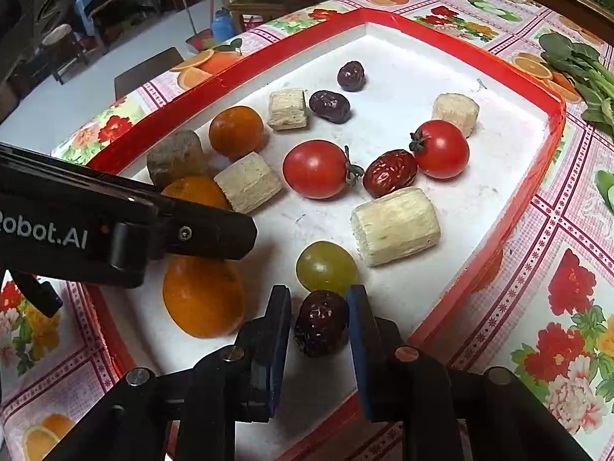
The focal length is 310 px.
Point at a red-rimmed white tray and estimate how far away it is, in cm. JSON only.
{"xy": [555, 130], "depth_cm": 14.7}
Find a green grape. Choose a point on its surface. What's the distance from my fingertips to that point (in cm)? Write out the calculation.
Where the fingertips would meet: pixel (316, 300), depth ~ 12.9 cm
Green grape: pixel (326, 267), depth ~ 12.3 cm
Ahead = object depth - fingertip depth = 12.3 - 12.9 = -0.6 cm
Right of the fingertips ~ 0.4 cm
Down from the fingertips ~ -1.5 cm
Distance = sqrt(ahead**2 + right**2 + down**2) = sqrt((-0.6)**2 + 0.4**2 + (-1.5)**2) = 1.7 cm
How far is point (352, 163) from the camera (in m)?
0.17
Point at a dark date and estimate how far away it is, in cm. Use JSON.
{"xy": [321, 323], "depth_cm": 10.9}
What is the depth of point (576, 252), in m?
0.13
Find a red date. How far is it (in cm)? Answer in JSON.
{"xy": [390, 173], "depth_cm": 14.8}
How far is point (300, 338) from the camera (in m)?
0.11
